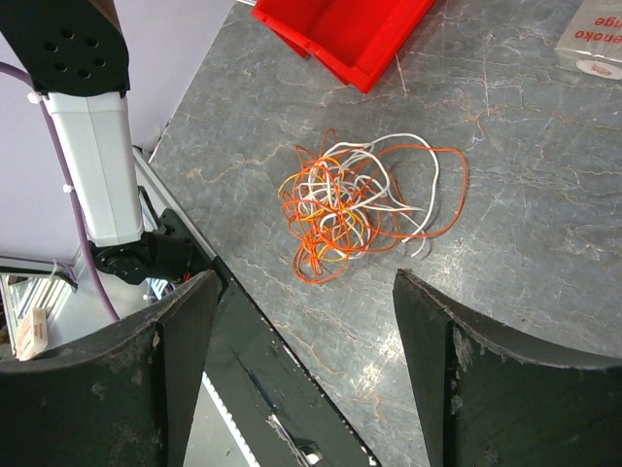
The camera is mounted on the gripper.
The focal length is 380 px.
(1) What distance is point [312, 343] from the camera at?
Solution: 40 centimetres
(2) I want to know how far point [422, 71] is from point [483, 228].
Solution: 18 centimetres
(3) From the camera, how far is point [185, 70]?
Solution: 70 centimetres
(4) Which one's further back, point [206, 449] or point [483, 228]?
Solution: point [206, 449]
(5) Length of the straight line joining point [185, 70] and point [312, 343]?
Solution: 57 centimetres
(6) Could you estimate how far point [324, 286] is from the camera?
Solution: 41 centimetres
(7) I want to know how far point [555, 61] is from the camera.
Solution: 32 centimetres
